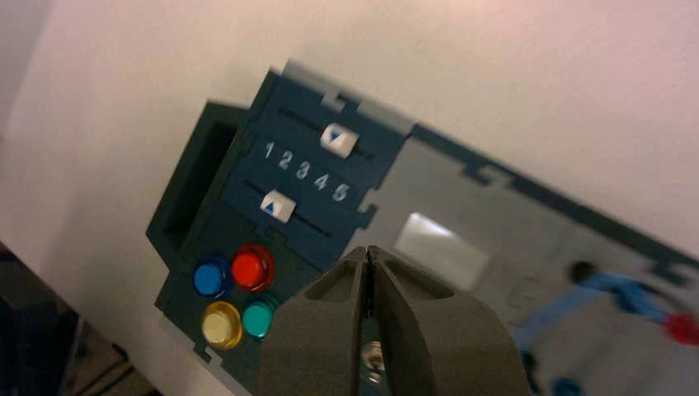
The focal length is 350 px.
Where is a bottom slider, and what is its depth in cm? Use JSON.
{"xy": [278, 205], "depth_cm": 21.9}
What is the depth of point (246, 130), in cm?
24.6
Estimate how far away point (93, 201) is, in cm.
41.6
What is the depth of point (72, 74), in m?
0.438
